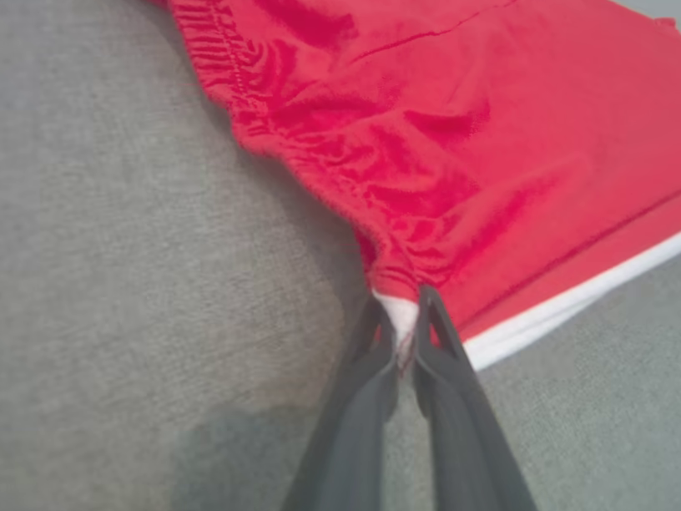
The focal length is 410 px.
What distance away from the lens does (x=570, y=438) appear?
14.1cm

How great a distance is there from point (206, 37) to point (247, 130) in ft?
0.13

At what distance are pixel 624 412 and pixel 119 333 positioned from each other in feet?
0.58

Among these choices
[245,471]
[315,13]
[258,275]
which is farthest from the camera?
[315,13]

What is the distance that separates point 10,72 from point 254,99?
0.07 m

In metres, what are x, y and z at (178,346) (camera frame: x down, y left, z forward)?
(0.024, 0.042, 0.116)

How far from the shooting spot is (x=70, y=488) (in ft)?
0.32

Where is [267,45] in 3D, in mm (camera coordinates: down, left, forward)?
(-76, 26, 157)

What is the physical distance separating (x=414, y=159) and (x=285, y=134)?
46 mm

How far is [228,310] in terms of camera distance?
12.4cm

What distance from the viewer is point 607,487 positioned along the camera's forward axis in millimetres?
132

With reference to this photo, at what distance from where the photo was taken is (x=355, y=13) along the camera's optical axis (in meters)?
0.17

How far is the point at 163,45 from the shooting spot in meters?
0.16

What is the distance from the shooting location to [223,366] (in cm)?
11.8

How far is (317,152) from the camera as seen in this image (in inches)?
5.68

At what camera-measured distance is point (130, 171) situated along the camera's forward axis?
13.3 cm

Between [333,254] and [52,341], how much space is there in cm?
7.7

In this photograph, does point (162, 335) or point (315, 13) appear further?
point (315, 13)

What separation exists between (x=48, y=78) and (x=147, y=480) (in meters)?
0.12

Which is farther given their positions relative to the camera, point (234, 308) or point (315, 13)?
point (315, 13)

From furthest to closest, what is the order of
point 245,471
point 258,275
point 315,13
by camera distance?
point 315,13
point 258,275
point 245,471

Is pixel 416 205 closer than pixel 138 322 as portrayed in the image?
No

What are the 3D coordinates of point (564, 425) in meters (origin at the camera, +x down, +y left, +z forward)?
(0.066, -0.085, 0.143)
